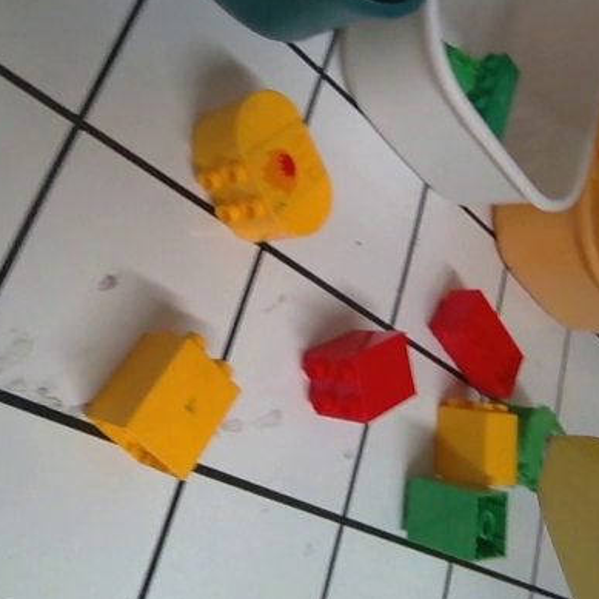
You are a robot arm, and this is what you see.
What is the two-direction offset between the gripper axis and the green brick at (x=455, y=516) in metres? Just the number. Count left and up as positive.
Answer: -0.108, -0.183
Question for the scene: gripper goes 0.2 metres ahead in its facing direction — is the green brick at (x=455, y=516) still beyond it? (yes/no)
Answer: No
How far left/right must the TCP travel to sit in line with the yellow brick at (x=162, y=401) in metres? Just the number. Use signs: + is left.
Answer: 0.026
How much more forward travel do the fingers need to be level with the yellow brick at (x=162, y=401) in metres? Just the number.
Answer: 0.090
